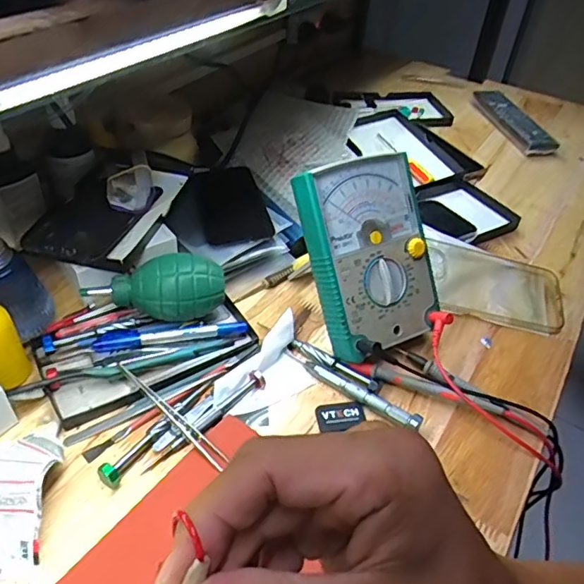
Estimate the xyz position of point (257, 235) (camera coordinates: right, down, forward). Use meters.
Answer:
(-0.035, -0.058, 0.544)

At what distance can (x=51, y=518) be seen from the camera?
36.1 centimetres

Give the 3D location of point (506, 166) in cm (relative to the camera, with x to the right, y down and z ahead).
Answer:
(32.5, -19.0, 81.4)

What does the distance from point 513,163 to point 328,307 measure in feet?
1.678

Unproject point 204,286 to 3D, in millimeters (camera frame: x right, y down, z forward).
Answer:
(-77, -5, 467)

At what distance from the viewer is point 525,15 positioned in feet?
7.550

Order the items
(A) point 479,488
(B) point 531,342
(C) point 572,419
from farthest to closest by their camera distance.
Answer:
(C) point 572,419 > (B) point 531,342 > (A) point 479,488

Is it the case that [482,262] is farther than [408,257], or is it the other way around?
[482,262]

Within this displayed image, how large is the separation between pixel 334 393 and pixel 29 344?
26.4cm

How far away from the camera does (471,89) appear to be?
37.78 inches

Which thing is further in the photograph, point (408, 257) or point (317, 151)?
point (317, 151)

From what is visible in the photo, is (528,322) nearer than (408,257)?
No

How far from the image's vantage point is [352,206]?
45.5 centimetres

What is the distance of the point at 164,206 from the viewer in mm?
546

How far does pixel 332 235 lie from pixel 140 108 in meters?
0.332

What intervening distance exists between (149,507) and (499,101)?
0.859 meters

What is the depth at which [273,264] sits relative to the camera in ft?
1.886

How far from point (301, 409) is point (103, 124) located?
1.360 feet

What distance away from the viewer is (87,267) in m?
0.488

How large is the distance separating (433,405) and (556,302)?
0.201 m

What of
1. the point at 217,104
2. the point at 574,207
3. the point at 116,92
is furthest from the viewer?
the point at 217,104

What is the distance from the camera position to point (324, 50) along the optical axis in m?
0.900

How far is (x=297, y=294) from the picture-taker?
0.546 meters
